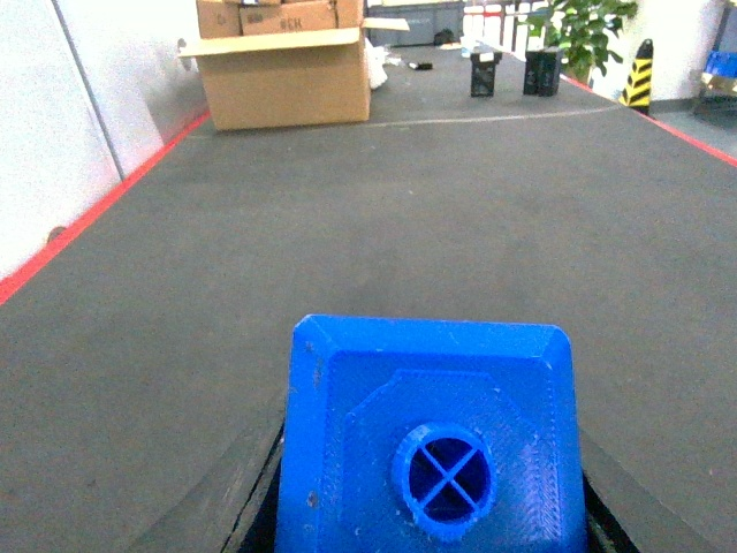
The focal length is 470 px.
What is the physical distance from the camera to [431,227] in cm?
76.7

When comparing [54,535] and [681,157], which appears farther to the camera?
[681,157]

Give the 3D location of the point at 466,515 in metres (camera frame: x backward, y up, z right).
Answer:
(-0.066, -0.032, 0.013)

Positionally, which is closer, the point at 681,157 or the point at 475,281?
the point at 475,281

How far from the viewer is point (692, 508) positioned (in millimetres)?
348

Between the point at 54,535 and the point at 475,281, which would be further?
the point at 475,281

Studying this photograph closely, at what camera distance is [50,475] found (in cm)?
40.9

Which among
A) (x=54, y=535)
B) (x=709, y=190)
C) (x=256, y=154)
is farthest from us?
(x=256, y=154)

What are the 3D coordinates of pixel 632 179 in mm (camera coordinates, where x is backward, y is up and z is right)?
(-889, 214, 489)

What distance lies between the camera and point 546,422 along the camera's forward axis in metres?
0.070

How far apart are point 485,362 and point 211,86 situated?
1.414 metres

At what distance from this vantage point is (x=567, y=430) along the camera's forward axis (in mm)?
71

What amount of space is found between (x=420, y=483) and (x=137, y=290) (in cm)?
68.3

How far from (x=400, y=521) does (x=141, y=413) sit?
18.60 inches

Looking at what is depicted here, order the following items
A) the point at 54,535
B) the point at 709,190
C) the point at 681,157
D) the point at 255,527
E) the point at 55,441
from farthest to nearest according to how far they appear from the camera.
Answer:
the point at 681,157 → the point at 709,190 → the point at 55,441 → the point at 54,535 → the point at 255,527

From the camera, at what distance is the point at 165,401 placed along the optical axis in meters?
0.475

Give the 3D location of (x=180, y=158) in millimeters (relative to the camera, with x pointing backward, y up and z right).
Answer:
(-1171, 334, -499)

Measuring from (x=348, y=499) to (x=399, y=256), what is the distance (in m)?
0.630

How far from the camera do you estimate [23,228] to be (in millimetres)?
767

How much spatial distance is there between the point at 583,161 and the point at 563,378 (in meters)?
1.035

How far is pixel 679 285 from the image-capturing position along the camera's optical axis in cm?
59.0

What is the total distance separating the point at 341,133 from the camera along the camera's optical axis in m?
1.272

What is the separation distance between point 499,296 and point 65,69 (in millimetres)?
929
